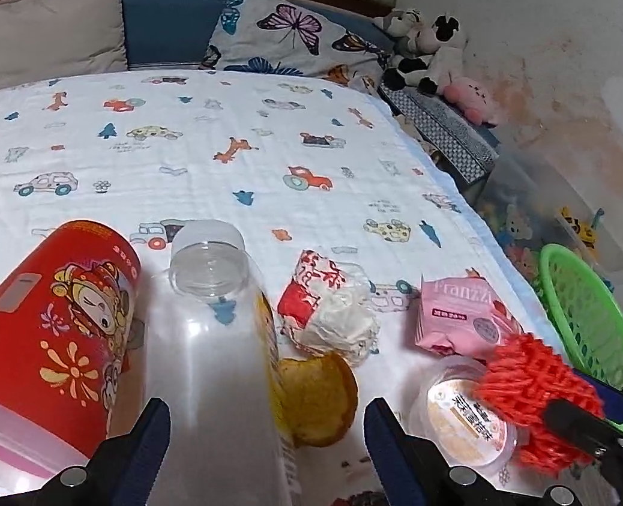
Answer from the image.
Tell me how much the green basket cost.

I can't tell the basket's price from a photo.

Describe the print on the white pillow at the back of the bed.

Colourful butterflies

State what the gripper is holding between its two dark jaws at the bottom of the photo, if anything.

The jaws are apart and don't appear to be gripping anything.

In terms of distance to the camera, which is greater: the crumpled wrapper near <332, 305> or the red paper cup near <38, 347>? Format: JSON

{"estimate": "crumpled wrapper"}

